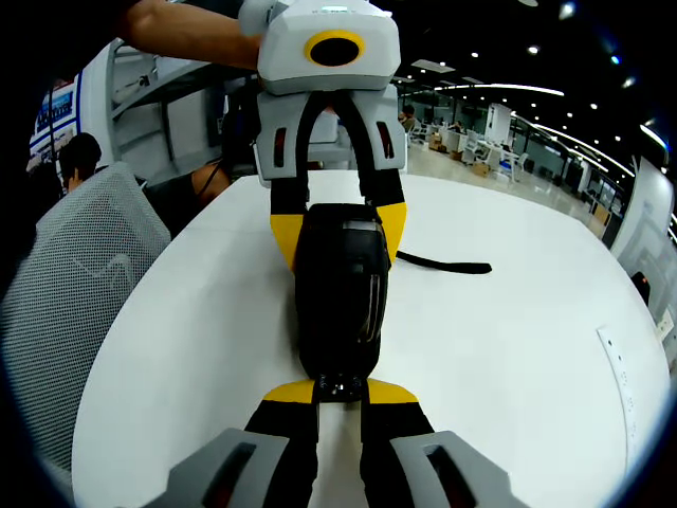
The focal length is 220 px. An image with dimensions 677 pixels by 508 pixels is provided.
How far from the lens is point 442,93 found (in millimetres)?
3972

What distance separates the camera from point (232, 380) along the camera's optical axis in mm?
127

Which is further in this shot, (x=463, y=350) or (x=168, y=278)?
(x=168, y=278)

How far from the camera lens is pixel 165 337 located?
14.4cm

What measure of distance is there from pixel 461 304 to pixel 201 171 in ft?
3.473

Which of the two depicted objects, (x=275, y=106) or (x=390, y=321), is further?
(x=390, y=321)

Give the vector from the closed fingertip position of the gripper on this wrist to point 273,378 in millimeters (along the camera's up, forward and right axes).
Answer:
(-10, 6, -49)

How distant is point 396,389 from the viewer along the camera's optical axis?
0.294 feet

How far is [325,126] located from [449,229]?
929 mm

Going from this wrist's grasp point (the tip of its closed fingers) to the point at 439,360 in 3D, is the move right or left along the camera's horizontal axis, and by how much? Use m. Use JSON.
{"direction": "right", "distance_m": 0.067}

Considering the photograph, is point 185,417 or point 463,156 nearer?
point 185,417

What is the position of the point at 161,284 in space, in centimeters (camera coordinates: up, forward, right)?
(-1.6, 19.2, -20.3)

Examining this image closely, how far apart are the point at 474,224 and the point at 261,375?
345mm

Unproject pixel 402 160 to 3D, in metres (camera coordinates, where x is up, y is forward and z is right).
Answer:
(0.072, 0.131, 0.040)

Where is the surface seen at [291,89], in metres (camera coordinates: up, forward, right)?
(0.113, 0.104, -0.031)

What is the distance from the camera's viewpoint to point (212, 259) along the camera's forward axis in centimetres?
22.5

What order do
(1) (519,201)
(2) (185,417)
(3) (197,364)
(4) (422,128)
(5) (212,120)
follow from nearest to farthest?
(2) (185,417), (3) (197,364), (1) (519,201), (5) (212,120), (4) (422,128)

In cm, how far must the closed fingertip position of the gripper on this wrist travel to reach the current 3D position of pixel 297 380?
3.5

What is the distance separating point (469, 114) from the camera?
3986mm

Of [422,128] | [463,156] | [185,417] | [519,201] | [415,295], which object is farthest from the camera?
[422,128]

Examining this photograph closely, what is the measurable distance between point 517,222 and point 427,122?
5.710 m

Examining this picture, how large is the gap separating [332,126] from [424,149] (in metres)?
4.363

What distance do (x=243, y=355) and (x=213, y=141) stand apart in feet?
8.692

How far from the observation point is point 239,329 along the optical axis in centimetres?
15.9

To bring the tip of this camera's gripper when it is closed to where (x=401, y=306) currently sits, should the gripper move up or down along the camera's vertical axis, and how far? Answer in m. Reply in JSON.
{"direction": "up", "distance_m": 0.031}

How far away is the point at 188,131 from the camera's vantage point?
1454 mm

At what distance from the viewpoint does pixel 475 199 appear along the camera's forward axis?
401mm
